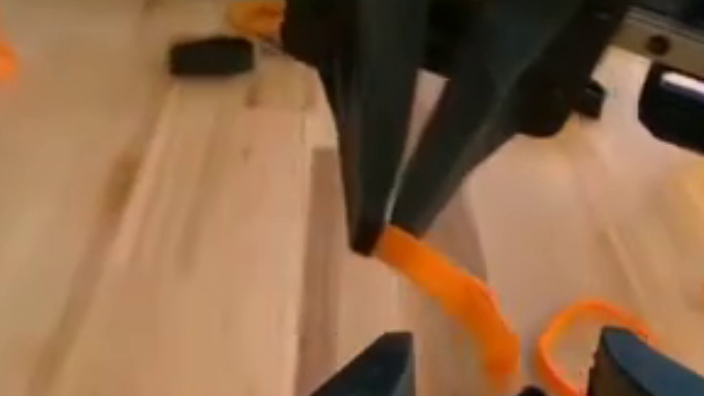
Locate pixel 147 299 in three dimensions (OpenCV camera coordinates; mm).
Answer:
(-86, 44, 351)

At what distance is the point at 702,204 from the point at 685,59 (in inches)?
11.35

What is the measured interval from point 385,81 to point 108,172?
1.011 feet

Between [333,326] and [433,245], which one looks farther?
[433,245]

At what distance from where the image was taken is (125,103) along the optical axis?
19.01 inches

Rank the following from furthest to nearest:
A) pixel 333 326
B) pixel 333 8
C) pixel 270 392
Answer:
pixel 333 326
pixel 270 392
pixel 333 8

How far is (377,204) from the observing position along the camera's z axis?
136mm

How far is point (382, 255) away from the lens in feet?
0.453

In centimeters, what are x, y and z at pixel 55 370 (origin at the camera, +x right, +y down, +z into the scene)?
(-11.3, 6.6, 31.5)

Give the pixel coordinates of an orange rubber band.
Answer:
[448,297]

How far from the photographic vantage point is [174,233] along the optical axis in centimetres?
38.8

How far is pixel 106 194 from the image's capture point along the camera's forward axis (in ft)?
1.343

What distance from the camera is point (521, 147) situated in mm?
478

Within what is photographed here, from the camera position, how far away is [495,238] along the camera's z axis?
40.2 centimetres

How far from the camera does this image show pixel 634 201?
0.439 m

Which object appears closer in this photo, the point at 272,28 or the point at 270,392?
the point at 270,392

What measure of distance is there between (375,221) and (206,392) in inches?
7.83

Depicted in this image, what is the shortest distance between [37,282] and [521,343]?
211mm
